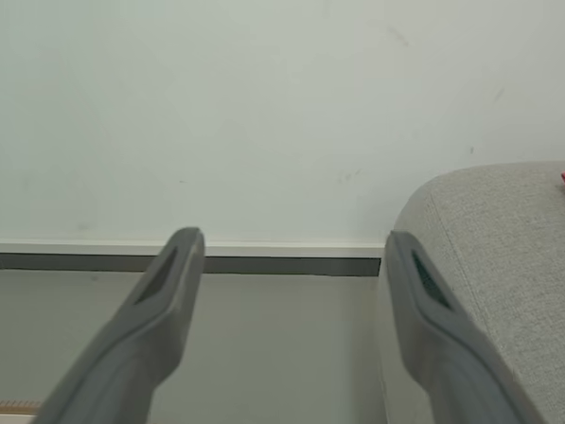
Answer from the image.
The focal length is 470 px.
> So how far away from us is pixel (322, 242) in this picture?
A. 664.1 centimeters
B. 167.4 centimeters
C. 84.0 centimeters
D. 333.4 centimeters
C
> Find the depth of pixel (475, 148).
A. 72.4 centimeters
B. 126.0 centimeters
A
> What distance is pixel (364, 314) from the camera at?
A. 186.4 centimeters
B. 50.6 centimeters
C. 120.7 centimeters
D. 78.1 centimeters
D
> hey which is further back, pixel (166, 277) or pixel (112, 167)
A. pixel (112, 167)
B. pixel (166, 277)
A
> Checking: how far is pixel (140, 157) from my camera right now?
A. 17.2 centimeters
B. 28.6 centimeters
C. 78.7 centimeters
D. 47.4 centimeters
C
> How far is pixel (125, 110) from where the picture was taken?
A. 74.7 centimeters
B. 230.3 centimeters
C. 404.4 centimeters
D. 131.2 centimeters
A
